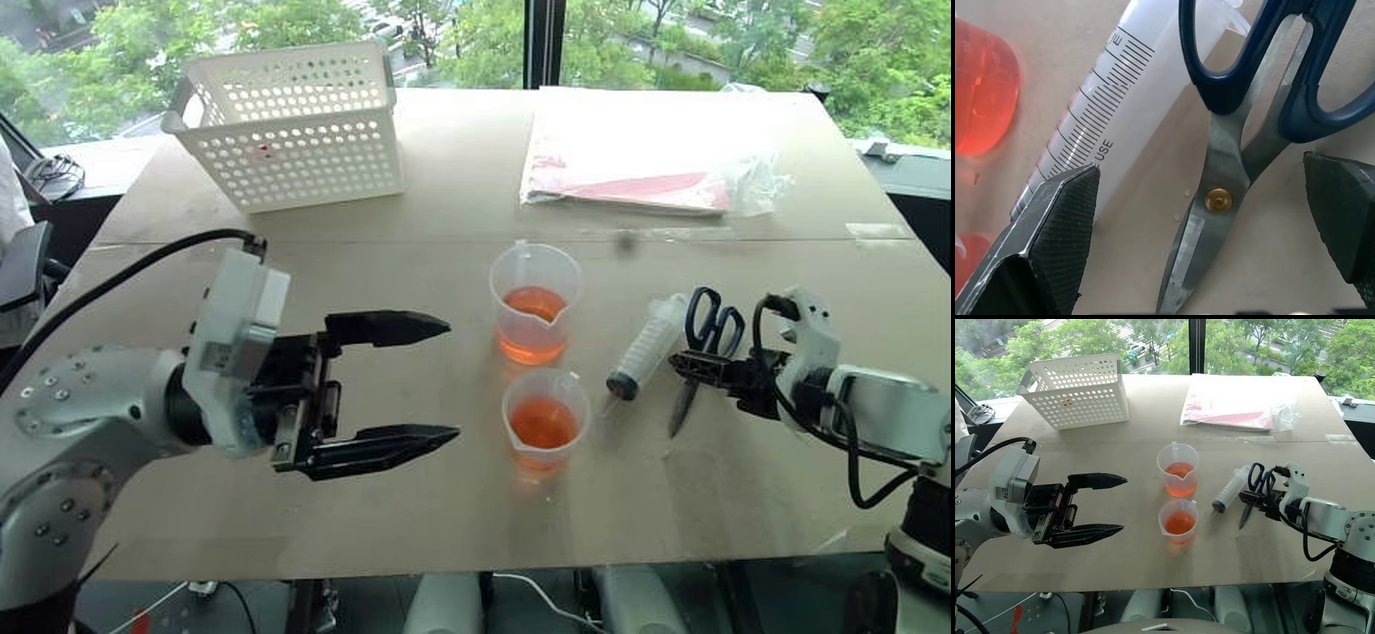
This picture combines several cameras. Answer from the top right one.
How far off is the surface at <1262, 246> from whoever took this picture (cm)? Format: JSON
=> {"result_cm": 11.1}
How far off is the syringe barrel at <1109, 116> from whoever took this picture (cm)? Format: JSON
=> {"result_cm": 12.4}
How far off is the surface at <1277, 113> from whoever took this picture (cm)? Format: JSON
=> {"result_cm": 9.5}
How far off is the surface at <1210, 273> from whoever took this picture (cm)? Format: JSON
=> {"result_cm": 11.9}
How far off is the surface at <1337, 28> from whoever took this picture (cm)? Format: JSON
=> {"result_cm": 8.3}
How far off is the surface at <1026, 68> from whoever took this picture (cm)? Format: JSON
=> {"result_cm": 19.1}
